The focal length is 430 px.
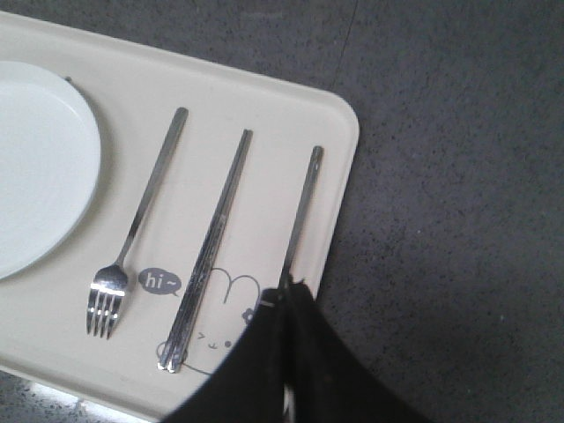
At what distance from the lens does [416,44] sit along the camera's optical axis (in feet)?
1.272

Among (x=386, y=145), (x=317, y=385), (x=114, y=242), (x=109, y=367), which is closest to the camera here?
(x=317, y=385)

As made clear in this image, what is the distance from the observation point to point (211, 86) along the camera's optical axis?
370 millimetres

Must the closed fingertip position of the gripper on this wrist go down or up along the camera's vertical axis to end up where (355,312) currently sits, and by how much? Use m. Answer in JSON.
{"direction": "down", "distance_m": 0.048}

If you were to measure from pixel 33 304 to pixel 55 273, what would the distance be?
25 millimetres

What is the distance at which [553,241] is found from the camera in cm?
32.9

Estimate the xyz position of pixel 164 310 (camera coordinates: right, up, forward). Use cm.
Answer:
(-8.2, -7.8, 31.2)

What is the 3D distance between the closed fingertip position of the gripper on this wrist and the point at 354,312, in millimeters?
208

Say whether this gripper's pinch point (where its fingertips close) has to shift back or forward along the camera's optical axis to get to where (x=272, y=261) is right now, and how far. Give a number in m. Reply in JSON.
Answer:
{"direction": "forward", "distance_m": 0.207}

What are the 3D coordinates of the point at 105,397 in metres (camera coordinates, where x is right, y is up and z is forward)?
(-0.117, -0.131, 0.293)

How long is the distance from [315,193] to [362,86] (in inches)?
4.23

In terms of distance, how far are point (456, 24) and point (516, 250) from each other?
0.684ft

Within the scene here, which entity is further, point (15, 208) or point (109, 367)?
point (15, 208)

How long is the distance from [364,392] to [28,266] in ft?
1.058

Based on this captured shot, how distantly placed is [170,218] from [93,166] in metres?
0.067

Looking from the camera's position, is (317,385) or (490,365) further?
(490,365)

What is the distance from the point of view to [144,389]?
29.5cm

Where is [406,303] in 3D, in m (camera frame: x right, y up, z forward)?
(0.092, -0.074, 0.315)

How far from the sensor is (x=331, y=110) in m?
0.361

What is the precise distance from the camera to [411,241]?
1.082 feet

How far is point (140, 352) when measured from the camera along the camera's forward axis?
30.3cm

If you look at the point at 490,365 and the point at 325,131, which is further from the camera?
the point at 325,131

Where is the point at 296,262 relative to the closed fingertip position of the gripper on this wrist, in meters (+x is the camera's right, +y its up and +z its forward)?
(0.010, -0.013, 0.207)

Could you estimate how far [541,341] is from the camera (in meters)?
0.306

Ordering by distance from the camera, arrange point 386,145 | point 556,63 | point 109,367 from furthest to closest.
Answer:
point 556,63 > point 386,145 > point 109,367

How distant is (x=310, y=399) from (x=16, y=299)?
0.315m

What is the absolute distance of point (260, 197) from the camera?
340mm
